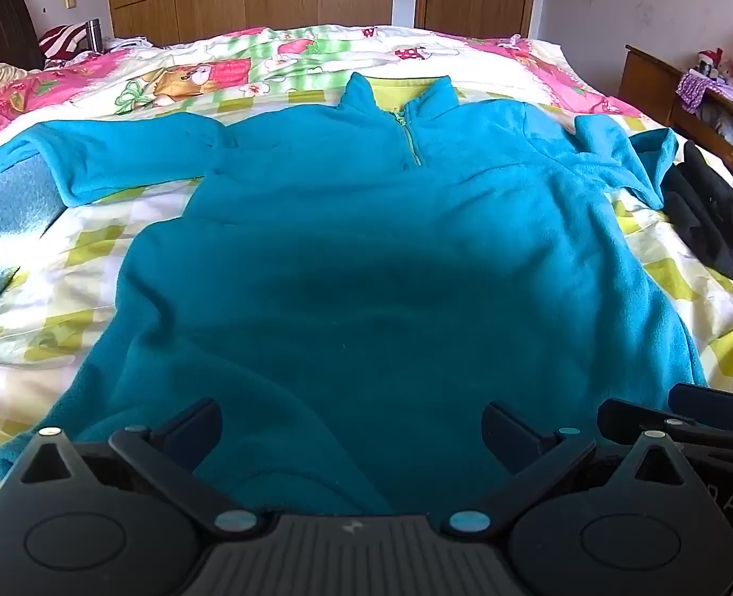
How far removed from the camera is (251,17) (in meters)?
1.751

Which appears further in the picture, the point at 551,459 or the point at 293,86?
the point at 293,86

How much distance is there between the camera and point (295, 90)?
0.582m

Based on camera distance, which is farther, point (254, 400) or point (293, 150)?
point (293, 150)

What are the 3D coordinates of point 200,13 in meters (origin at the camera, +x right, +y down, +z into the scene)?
(-0.907, -1.613, 1.666)

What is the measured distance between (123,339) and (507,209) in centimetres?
33.2

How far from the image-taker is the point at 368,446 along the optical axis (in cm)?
19.0

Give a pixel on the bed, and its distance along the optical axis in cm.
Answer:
[81,238], 30.6 cm

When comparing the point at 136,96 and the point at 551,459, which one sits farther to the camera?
the point at 136,96

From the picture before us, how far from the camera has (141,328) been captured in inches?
7.78

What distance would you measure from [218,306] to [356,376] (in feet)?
0.321

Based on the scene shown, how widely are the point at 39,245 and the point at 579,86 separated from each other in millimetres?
1213

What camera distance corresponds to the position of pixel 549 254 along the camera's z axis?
30.9 centimetres

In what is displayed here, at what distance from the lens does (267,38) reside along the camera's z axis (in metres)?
0.845

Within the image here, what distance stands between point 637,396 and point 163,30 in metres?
2.562

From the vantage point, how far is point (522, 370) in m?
0.229

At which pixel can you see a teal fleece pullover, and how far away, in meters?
[392,260], 0.293 meters

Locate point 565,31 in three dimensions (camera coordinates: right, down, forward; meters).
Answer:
(1.402, -1.859, 2.051)

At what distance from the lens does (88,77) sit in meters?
0.824
